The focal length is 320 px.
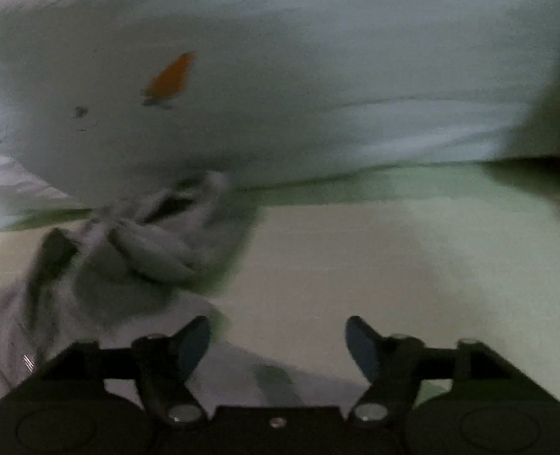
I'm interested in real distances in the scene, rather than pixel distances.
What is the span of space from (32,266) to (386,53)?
0.39 metres

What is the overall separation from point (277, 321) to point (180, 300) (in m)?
0.08

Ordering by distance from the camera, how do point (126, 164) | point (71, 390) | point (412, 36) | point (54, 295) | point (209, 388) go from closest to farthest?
point (71, 390) < point (209, 388) < point (412, 36) < point (54, 295) < point (126, 164)

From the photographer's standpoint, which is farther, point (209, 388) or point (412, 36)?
point (412, 36)

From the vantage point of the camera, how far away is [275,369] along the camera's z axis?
0.19m

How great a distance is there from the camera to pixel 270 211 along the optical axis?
1.089 feet

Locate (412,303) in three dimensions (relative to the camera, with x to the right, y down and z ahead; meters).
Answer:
(0.097, 0.054, 0.213)

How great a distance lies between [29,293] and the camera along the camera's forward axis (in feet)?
0.76

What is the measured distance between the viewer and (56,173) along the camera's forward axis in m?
0.35

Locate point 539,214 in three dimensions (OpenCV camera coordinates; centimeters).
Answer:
(28.9, -2.0, 26.7)

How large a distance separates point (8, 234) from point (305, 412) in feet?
2.00

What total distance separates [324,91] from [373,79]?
47 mm

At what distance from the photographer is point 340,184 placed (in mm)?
357

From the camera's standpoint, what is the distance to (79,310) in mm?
201

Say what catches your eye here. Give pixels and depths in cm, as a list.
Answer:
- bunched grey waist (146, 246): 21.5 cm

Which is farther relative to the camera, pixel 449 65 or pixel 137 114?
pixel 137 114

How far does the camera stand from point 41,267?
0.854 ft

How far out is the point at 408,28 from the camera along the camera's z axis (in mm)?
213
